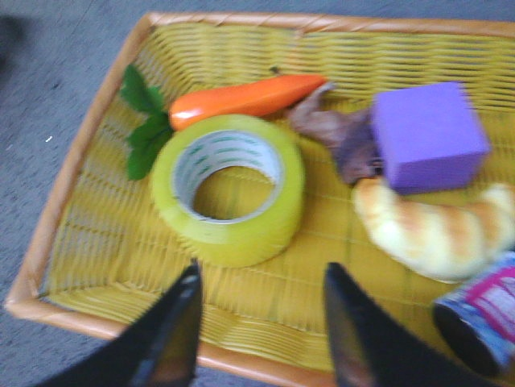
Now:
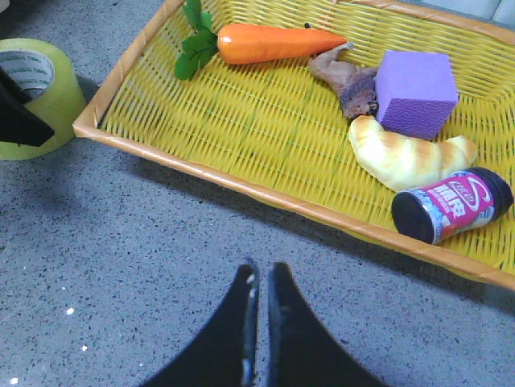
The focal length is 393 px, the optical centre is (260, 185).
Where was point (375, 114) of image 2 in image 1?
[382, 174]
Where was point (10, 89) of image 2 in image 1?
out of view
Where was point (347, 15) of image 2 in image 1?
[319, 48]
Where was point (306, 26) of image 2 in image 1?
[274, 69]
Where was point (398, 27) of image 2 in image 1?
[385, 48]
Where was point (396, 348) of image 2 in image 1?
out of view
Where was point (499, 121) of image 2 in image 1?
out of view
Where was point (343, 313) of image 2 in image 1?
out of view
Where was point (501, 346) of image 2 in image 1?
out of view
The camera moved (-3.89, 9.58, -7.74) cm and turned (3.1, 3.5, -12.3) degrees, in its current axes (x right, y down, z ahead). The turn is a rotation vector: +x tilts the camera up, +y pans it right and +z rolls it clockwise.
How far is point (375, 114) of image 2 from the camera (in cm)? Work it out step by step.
Match in image 1: (382, 174)
Lens distortion: small
Corrected for the turn = (382, 174) rotated by (-3.1, -3.5, 12.3) degrees = (354, 218)
Disparity in y = 218 - 114 = 104 px
Pixels from centre = 218 - 185 = 33 px
Depth = (focal length · move down - pixels from centre · move ahead) / disparity = (393 · 9.58 - 33 · (-7.74)) / 104 = (3764.94 - (-255.42)) / 104 = 4020.36 / 104 = 38.7 cm
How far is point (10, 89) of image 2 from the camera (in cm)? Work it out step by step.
Match in image 1: out of view, so can't triangulate
Depth by eye ≈ 32.7 cm
